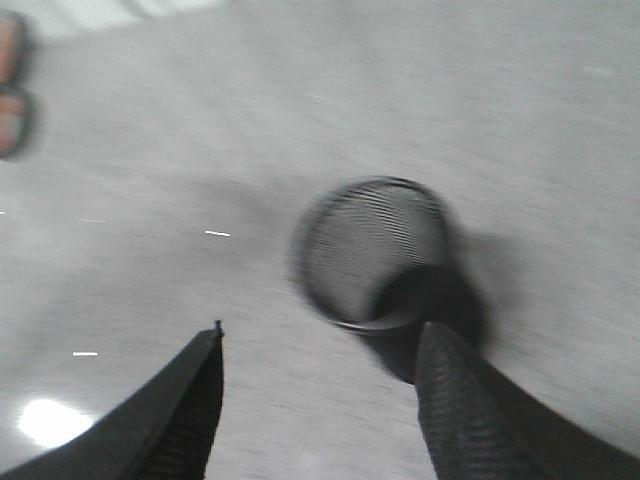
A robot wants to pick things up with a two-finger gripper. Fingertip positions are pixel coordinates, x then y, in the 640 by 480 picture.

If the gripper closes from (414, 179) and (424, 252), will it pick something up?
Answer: No

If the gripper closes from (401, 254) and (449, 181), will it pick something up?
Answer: Yes

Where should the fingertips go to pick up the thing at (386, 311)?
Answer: [[351, 362], [484, 246]]

